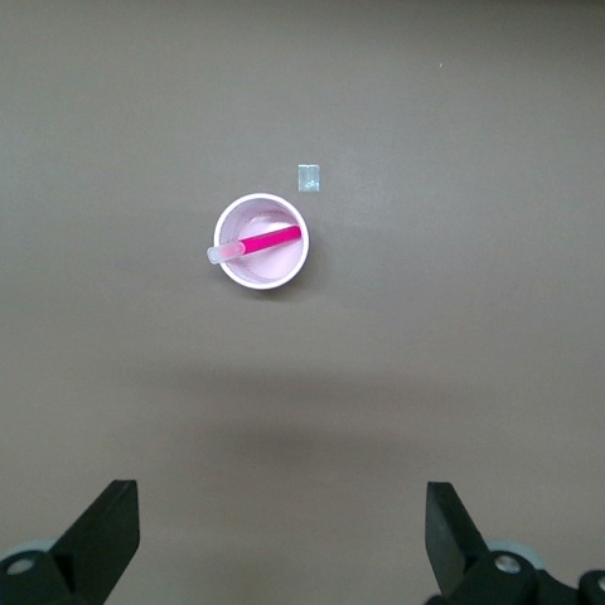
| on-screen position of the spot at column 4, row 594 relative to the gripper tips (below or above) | below |
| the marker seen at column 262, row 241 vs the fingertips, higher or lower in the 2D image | higher |
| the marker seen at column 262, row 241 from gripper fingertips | 36.0 centimeters |
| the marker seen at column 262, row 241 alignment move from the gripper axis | 4.4 centimeters left, then 10.0 centimeters up |
